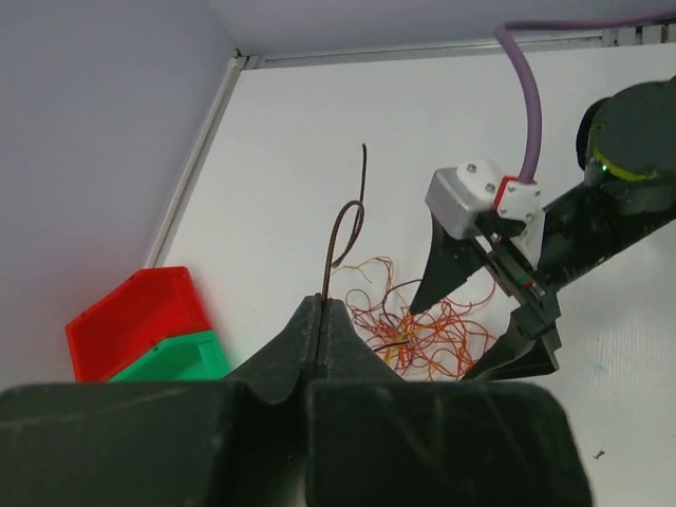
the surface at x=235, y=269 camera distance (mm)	626
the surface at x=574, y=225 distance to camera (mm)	278
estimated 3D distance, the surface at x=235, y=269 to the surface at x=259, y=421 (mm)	602
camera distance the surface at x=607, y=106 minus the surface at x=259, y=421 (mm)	184
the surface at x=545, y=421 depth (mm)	31
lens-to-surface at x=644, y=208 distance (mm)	234
